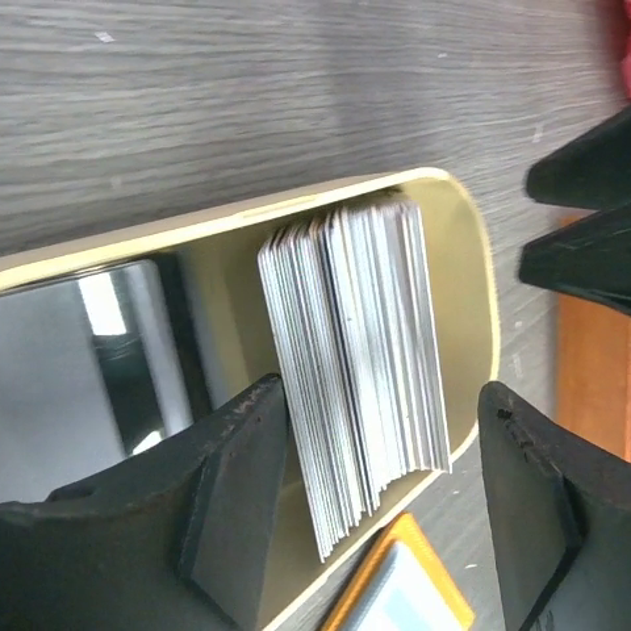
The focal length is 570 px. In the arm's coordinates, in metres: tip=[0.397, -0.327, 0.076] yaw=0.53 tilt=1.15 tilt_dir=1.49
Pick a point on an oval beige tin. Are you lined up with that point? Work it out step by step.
Oval beige tin: at (473, 283)
Spot straight below the gripper: (365, 385)
Offset right in the picture ≈ 0.074 m
Offset up in the picture ≈ 0.029 m
Picture right, in the arm's axes = (cos(yaw), sin(yaw)) = (cos(0.53), sin(0.53)) = (0.863, 0.506)
Picture up, in the arm's axes = (-sin(yaw), cos(yaw)) = (-0.506, 0.863)
Move = offset right × picture right + offset up × picture up = 0.074 × (0.863, 0.506) + 0.029 × (-0.506, 0.863) = (0.049, 0.062) m
Target = tip + move = (0.397, -0.327) + (0.049, 0.062) = (0.446, -0.265) m
Distance to move = √(0.049² + 0.062²) = 0.079 m
Lined up (within 0.02 m)? 0.079 ≥ 0.02, so no
